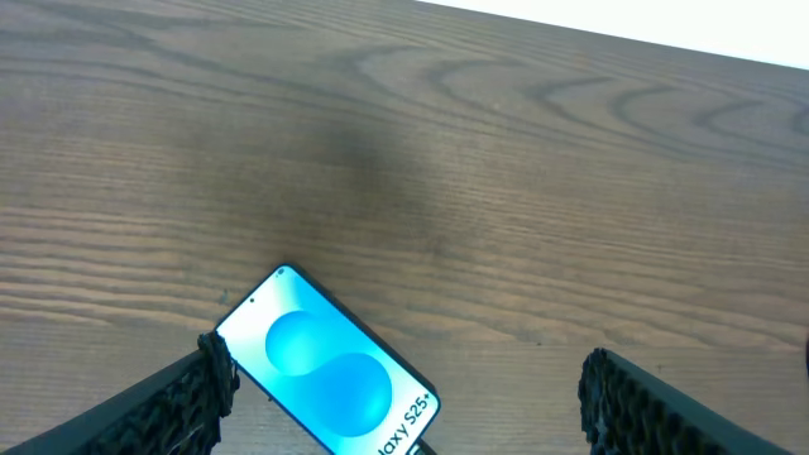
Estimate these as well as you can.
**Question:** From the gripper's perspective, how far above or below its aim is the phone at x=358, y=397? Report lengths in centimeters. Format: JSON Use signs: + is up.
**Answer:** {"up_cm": -15.9}

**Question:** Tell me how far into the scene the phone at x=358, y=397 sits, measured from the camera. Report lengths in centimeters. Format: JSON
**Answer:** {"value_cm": 28.5}

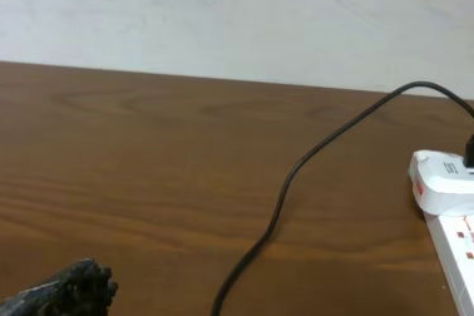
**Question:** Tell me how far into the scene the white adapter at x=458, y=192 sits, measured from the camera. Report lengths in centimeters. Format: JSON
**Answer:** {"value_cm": 32.4}

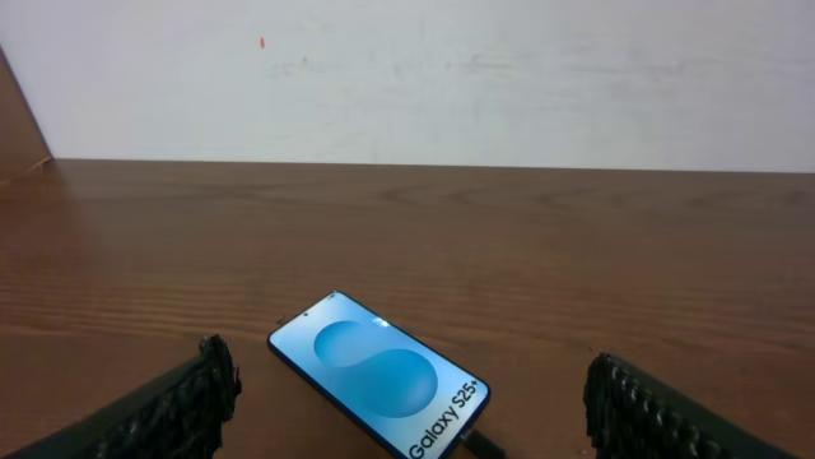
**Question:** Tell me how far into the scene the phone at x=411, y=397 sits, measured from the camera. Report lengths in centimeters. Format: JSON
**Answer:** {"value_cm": 26.9}

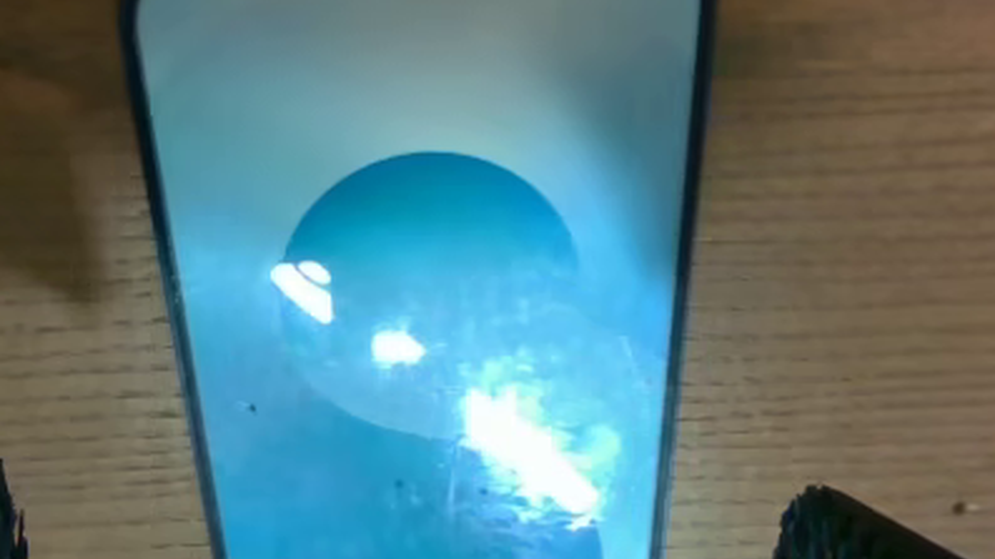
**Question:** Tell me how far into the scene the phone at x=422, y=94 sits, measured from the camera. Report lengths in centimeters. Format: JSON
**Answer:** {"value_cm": 10.6}

